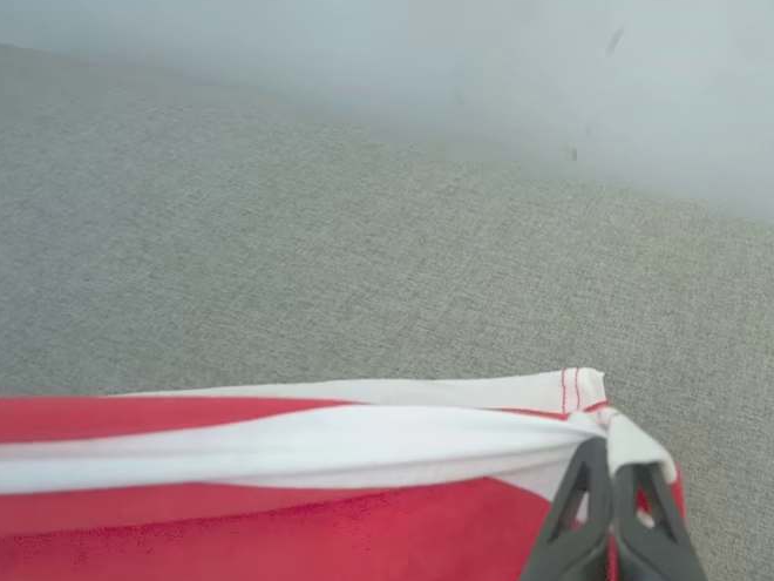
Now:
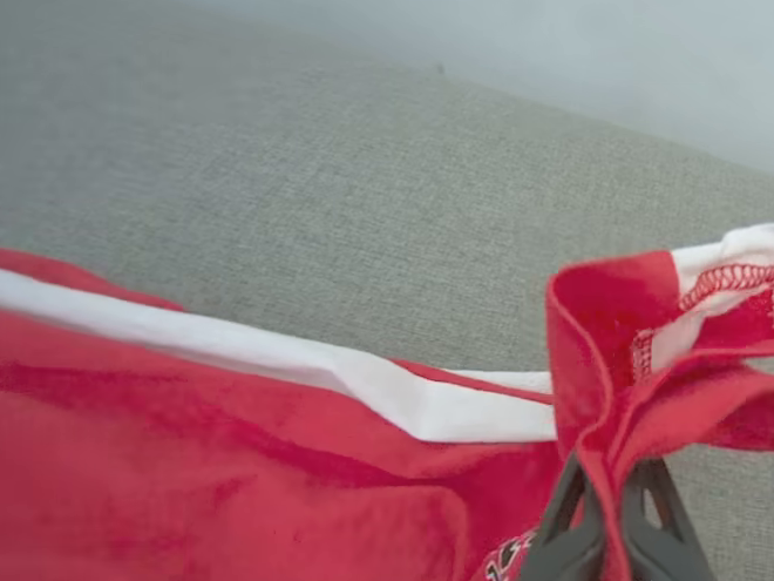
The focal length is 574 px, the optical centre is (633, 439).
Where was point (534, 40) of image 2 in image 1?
[672, 126]
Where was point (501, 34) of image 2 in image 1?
[639, 122]
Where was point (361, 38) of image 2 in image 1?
[501, 131]
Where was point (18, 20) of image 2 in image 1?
[179, 144]
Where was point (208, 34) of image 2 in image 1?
[353, 153]
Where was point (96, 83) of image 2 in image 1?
[245, 212]
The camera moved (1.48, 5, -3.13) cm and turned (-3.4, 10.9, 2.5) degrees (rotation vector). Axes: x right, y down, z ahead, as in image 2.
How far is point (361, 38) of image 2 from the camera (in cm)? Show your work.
In image 1: (501, 131)
Lens distortion: too large to triangulate
Depth by eye ≈ 42.2 cm
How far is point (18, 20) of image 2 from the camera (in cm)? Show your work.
In image 1: (179, 144)
Lens distortion: too large to triangulate
Depth by eye ≈ 24.9 cm
